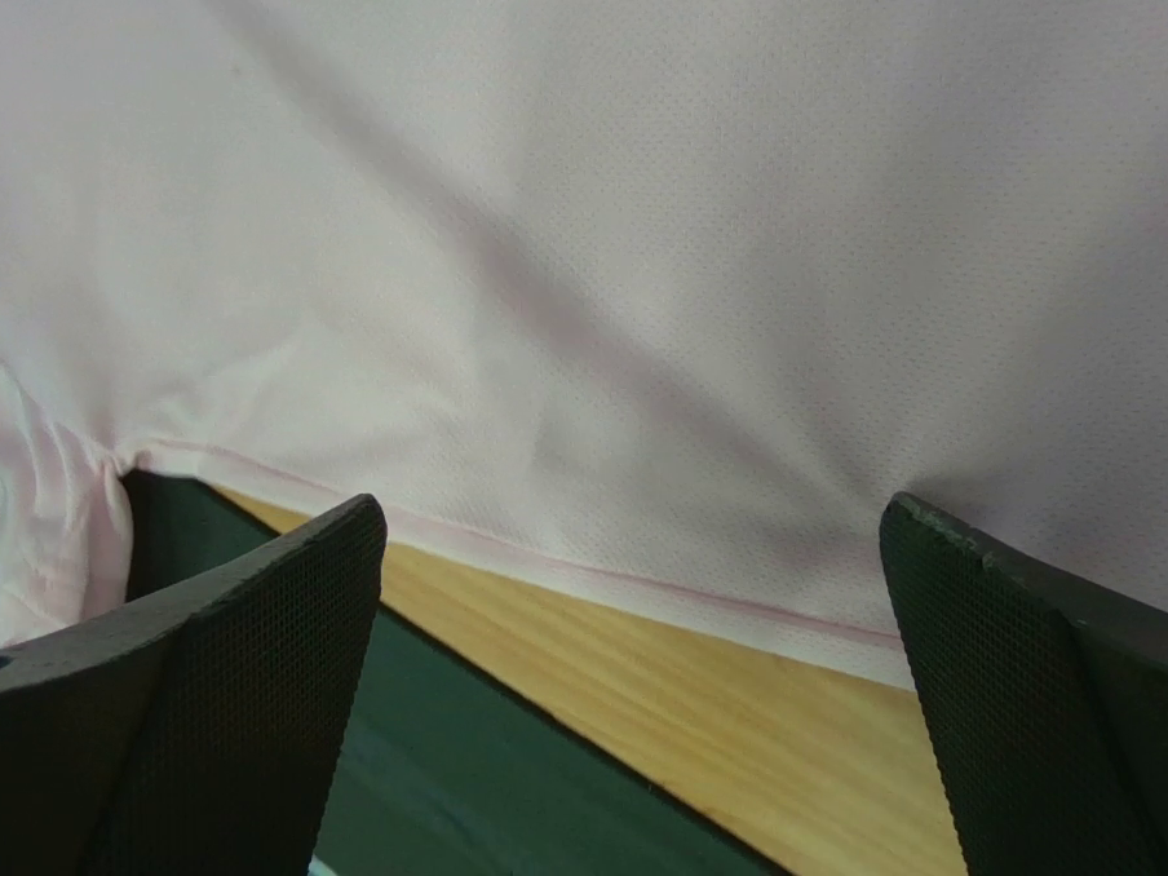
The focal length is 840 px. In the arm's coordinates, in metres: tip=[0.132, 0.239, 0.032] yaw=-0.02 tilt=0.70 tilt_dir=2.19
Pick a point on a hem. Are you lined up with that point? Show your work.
Hem: at (660, 576)
Spot straight below the gripper: (690, 459)
Offset right in the picture: about -0.006 m
Offset up in the picture: about -0.029 m
Picture right, in the arm's axes = (cos(yaw), sin(yaw)) = (cos(-0.02), sin(-0.02)) = (1.000, -0.020)
Picture up, in the arm's axes = (-sin(yaw), cos(yaw)) = (0.020, 1.000)
Move = offset right * picture right + offset up * picture up = -0.006 * (1.000, -0.020) + (-0.029) * (0.020, 1.000) = (-0.007, -0.029) m
New position = tip + move = (0.132, 0.239) + (-0.007, -0.029) = (0.125, 0.210) m
Length of the move = sqrt((-0.007)^2 + (-0.029)^2) = 0.030 m
Lined up (within 0.02 m)? 0.030 >= 0.02, so no
